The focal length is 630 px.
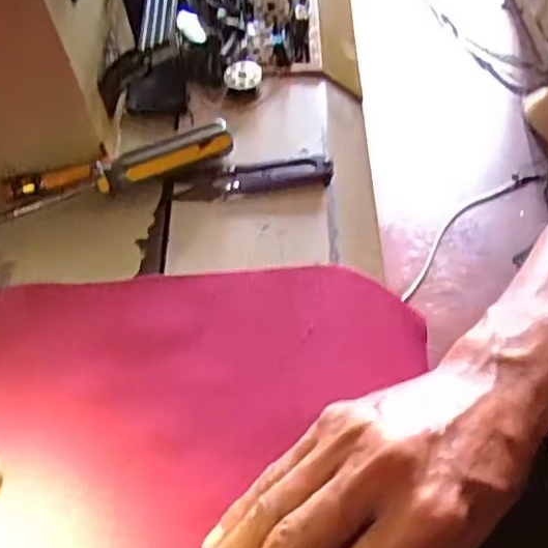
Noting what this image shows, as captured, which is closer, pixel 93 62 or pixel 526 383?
pixel 526 383

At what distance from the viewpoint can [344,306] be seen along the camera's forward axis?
1.087 feet

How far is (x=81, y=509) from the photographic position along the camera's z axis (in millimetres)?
264

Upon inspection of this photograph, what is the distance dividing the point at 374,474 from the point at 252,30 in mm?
365

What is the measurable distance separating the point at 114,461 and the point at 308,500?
0.346 ft

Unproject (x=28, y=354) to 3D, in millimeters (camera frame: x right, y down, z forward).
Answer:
(-121, 42, 314)

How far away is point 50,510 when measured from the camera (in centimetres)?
26.3

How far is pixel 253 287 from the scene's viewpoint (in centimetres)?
33.6

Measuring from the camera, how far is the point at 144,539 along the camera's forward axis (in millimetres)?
256

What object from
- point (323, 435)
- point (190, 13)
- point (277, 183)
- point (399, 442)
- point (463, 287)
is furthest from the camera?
point (463, 287)

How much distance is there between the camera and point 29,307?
0.334 m

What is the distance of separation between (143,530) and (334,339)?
0.129 meters

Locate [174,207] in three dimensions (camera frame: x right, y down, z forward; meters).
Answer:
(-0.058, -0.037, 0.378)

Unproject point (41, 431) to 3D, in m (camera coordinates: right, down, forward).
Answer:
(-0.107, 0.074, 0.288)

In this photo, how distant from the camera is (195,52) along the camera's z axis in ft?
1.474

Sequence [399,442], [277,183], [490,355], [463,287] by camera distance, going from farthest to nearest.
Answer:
1. [463,287]
2. [277,183]
3. [490,355]
4. [399,442]

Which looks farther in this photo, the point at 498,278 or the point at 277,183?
the point at 498,278

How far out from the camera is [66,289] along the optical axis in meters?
0.342

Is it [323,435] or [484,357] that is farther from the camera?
[484,357]

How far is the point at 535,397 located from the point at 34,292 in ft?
0.840

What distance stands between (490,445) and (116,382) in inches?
6.91

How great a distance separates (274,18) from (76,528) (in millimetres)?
370

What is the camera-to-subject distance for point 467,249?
1362mm
